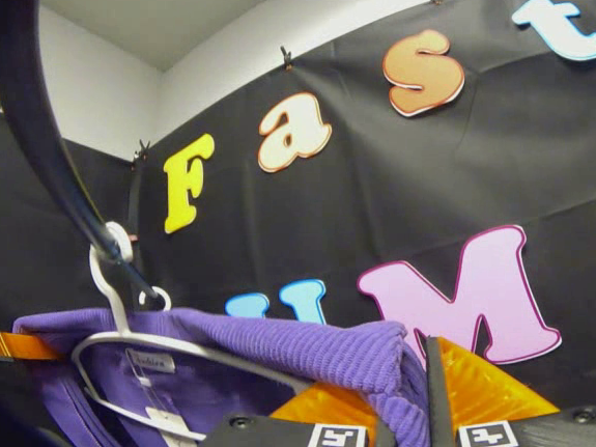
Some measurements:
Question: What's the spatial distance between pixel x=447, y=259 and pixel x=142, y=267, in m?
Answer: 1.009 m

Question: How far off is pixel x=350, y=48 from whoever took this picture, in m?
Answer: 0.789 m

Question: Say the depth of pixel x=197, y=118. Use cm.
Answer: 109.5 cm

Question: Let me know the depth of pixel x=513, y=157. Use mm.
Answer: 502 mm

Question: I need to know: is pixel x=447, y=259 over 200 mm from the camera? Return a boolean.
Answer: True

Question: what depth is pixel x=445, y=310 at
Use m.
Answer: 0.532 m

